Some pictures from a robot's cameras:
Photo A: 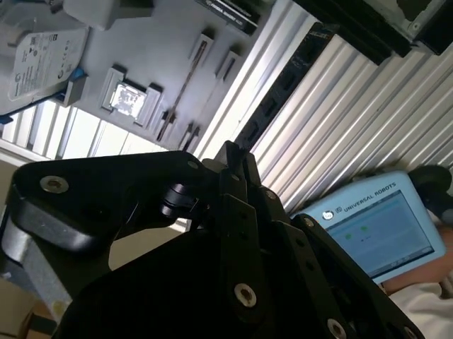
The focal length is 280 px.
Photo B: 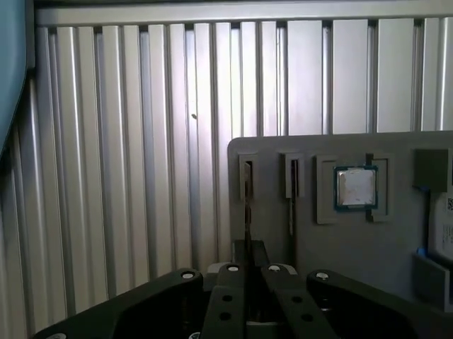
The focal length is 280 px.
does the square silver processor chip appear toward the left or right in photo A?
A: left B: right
A
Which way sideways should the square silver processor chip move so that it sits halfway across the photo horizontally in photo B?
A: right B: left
B
